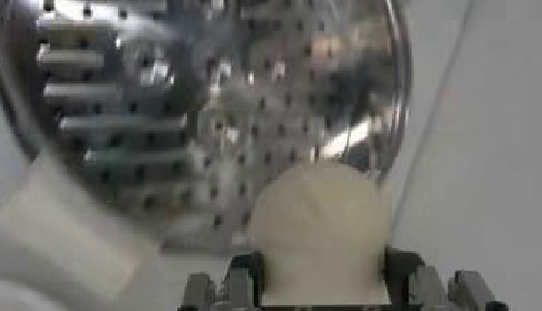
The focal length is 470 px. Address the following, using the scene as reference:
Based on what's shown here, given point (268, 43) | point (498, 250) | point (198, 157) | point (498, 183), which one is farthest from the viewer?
point (498, 183)

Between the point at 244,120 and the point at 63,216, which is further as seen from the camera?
the point at 244,120

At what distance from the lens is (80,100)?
0.329 metres

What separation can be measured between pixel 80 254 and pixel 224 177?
0.126m

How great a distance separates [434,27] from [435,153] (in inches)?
8.25

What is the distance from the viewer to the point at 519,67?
60.5cm

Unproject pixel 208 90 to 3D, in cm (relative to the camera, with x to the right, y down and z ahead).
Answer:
(-4.8, -5.1, 37.3)

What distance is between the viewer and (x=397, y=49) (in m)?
0.395

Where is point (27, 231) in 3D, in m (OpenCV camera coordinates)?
(-0.131, 0.041, 0.263)

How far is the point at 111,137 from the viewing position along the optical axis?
336mm

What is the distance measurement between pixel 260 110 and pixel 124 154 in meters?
0.112

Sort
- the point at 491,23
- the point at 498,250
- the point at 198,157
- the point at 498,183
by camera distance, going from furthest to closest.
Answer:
the point at 491,23, the point at 498,183, the point at 498,250, the point at 198,157

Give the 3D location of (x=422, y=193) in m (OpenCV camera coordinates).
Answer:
(0.206, 0.051, 0.624)

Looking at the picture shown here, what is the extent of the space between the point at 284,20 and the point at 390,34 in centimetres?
9.3

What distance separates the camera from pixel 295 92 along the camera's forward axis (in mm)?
401

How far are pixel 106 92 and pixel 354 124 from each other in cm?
19.6

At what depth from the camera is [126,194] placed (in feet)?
1.101

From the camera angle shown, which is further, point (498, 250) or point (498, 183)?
point (498, 183)

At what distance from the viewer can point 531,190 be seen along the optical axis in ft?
1.604

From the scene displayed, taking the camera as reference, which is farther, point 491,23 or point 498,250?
point 491,23

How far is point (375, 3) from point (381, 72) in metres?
0.059

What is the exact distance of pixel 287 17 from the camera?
0.416 meters

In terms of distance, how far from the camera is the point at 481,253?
0.497 meters
